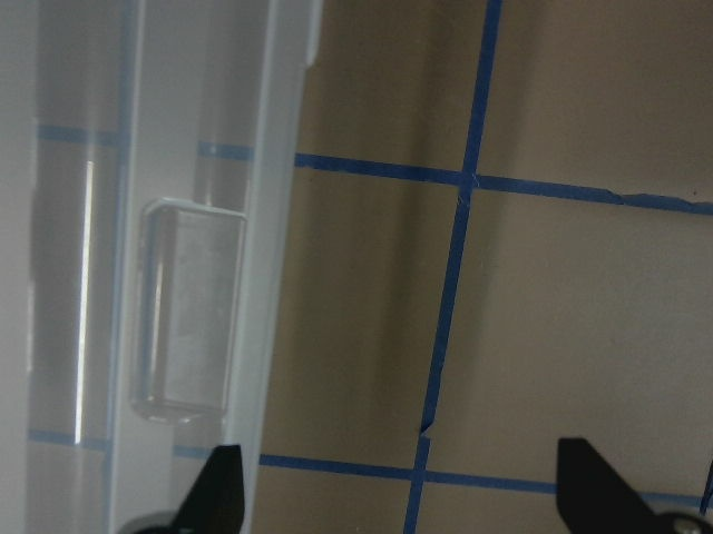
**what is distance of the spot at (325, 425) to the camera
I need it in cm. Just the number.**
41.1

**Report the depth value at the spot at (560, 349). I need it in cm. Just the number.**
39.9

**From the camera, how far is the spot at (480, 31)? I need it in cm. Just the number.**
35.1

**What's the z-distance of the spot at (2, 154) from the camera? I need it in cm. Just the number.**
36.6

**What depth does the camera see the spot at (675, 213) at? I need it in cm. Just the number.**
37.8

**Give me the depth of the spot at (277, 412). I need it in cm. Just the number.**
40.8

